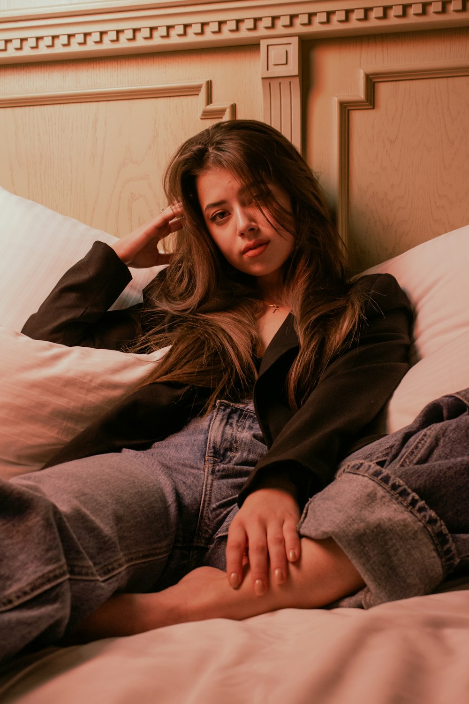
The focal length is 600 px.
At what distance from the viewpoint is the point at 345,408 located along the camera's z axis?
0.91 meters

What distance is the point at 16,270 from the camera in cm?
129

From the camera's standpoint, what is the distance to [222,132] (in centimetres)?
126

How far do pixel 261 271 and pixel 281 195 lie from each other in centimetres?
16

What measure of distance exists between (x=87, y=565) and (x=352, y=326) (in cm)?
63

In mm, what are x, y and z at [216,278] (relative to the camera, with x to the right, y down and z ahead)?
(-40, -162, 1327)

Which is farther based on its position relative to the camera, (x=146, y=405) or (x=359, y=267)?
(x=359, y=267)

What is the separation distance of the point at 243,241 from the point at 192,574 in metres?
0.68

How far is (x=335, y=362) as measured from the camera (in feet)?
3.30

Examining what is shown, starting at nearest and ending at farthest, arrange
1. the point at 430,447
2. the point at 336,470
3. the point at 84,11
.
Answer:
the point at 430,447
the point at 336,470
the point at 84,11

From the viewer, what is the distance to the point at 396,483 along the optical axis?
631mm

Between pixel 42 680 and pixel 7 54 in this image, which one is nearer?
pixel 42 680

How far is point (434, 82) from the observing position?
4.34ft

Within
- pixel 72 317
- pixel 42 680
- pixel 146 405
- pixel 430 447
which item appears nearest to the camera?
pixel 42 680

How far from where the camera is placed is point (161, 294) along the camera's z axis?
4.28 feet

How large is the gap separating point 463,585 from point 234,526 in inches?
10.0

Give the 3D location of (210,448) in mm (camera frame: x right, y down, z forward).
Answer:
(-36, 144, 896)

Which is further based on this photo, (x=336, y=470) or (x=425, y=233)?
(x=425, y=233)

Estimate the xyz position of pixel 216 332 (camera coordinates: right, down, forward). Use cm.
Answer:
(-3, -4, 116)

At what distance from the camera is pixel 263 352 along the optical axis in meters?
1.15

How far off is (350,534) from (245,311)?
703 millimetres

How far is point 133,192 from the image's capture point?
1.50 metres

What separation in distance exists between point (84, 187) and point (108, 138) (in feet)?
0.45
